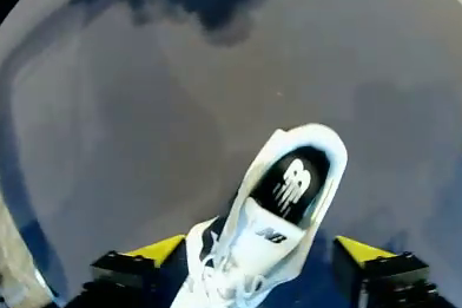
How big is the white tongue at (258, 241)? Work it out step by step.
Actual size: about 4.6 cm
Endpoints: (236, 228), (284, 258)
Apparent size = sqrt((284 - 236)^2 + (258 - 228)^2) = 57 px
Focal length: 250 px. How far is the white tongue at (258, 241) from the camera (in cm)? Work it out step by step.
Depth = focal length * actual size / apparent size = 250 * 4.6 / 57 = 20.2 cm
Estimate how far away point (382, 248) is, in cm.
29.3
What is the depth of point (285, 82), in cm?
31.2
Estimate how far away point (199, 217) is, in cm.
29.0
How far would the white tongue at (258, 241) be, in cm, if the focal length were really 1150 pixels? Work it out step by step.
Depth = focal length * actual size / apparent size = 1150 * 4.6 / 57 = 92.8 cm
